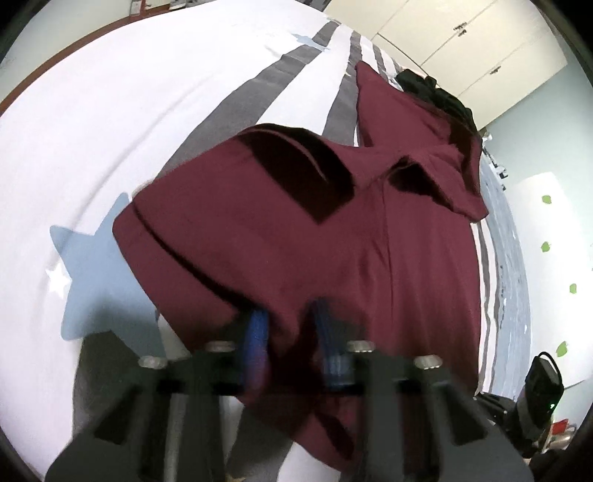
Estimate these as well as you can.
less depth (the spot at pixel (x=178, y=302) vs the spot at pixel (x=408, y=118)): spot at pixel (x=178, y=302)
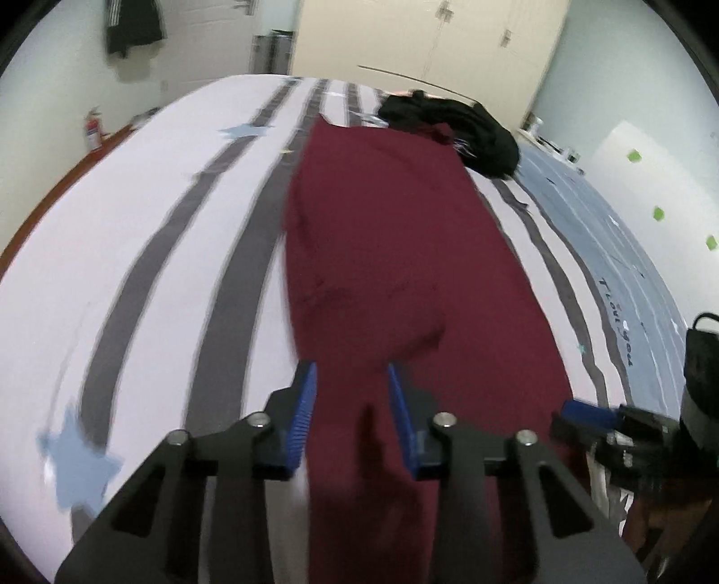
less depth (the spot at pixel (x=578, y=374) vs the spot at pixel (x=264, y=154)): spot at pixel (x=578, y=374)
